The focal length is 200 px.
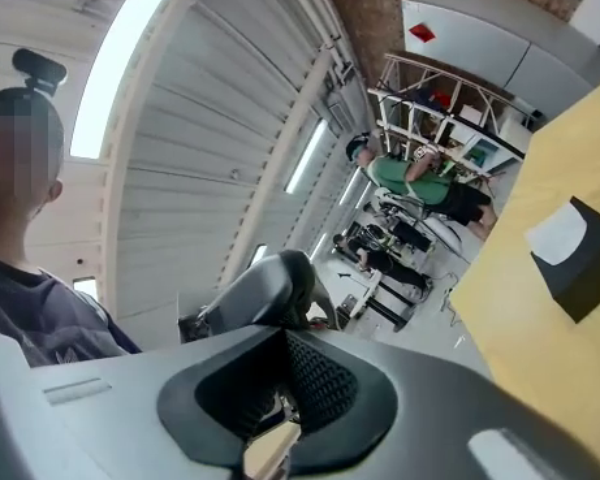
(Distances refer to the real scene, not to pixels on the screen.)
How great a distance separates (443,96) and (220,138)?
2651 millimetres

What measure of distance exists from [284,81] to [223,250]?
8.500 feet

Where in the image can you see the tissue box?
(578, 253)

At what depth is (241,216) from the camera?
2924 millimetres

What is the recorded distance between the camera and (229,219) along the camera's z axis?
108.04 inches

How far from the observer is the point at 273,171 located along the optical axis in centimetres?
269.9

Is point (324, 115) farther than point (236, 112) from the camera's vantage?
Yes

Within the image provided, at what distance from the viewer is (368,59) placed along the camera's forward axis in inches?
84.53

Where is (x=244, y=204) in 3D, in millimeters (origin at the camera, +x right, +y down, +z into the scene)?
(-829, -518, 2824)

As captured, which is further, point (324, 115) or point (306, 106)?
point (324, 115)

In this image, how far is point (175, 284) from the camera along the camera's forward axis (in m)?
2.500

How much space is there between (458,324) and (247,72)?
322.1cm

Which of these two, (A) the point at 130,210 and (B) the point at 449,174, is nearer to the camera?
(A) the point at 130,210

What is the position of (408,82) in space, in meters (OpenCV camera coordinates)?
(1.595, -2.210, 2.172)

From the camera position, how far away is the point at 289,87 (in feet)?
7.063

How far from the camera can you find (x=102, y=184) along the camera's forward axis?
1.134 meters

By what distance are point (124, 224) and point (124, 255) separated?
38.7 cm

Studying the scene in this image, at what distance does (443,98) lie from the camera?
1.750m
